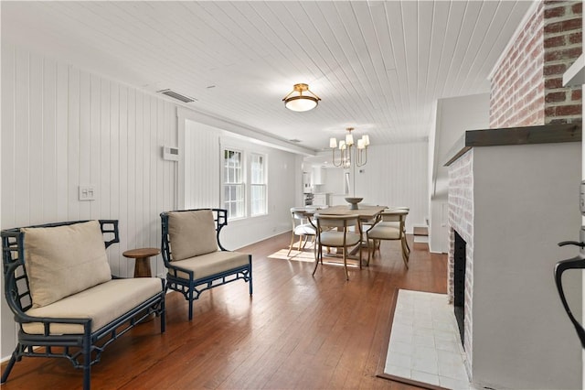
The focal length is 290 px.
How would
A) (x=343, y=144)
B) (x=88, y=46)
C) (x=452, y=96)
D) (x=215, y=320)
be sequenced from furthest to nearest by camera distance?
(x=343, y=144) > (x=452, y=96) > (x=215, y=320) > (x=88, y=46)

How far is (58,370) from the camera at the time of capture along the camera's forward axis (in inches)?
79.7

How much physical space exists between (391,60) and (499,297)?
6.58ft

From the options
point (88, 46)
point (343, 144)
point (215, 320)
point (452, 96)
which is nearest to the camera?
point (88, 46)

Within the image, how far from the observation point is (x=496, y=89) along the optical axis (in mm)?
2715

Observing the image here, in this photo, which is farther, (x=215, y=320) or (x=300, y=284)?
(x=300, y=284)

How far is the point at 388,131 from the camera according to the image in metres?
5.92

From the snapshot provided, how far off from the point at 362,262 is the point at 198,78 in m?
3.57

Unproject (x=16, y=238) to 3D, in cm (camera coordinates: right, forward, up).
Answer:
(-182, 193, -29)

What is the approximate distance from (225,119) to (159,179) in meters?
1.53

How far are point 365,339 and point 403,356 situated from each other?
0.34 metres

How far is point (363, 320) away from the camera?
8.87ft

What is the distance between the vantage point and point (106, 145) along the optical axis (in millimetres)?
2885

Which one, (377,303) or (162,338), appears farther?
(377,303)

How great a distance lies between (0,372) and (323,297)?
2.67 m

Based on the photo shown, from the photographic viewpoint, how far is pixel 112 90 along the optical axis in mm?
2947

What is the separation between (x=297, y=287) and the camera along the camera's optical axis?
3621 millimetres

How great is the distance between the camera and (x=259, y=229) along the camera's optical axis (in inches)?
270

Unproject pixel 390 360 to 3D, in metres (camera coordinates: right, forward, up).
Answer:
(0.70, 2.08, -1.17)

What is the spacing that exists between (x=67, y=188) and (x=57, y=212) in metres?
0.22

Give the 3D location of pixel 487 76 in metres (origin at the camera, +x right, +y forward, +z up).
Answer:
(1.95, 2.92, 1.18)

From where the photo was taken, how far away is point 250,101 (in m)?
3.68
